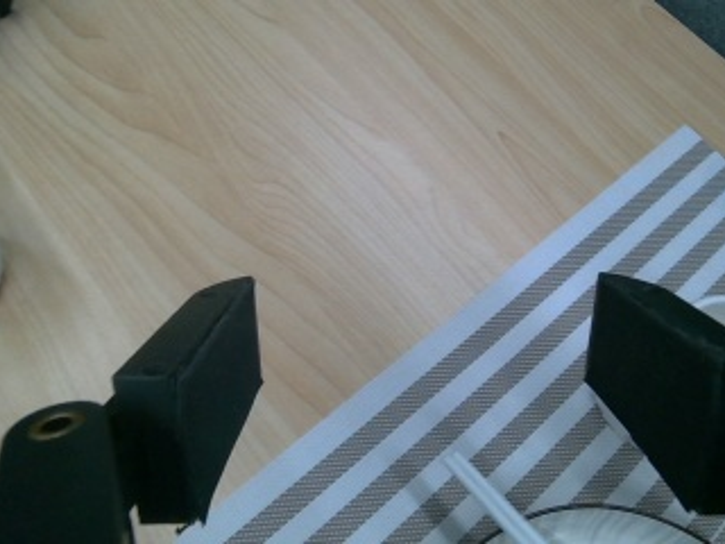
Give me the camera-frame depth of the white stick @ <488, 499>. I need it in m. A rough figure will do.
The white stick @ <488, 499> sits about 0.20 m away.
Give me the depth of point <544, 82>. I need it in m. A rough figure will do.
Point <544, 82> sits about 0.33 m away.
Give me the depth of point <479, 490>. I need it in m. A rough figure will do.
Point <479, 490> sits about 0.20 m away.
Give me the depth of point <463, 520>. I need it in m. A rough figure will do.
Point <463, 520> sits about 0.23 m away.
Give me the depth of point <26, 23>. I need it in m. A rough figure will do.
Point <26, 23> sits about 0.32 m away.
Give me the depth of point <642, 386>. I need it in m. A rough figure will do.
Point <642, 386> sits about 0.08 m away.
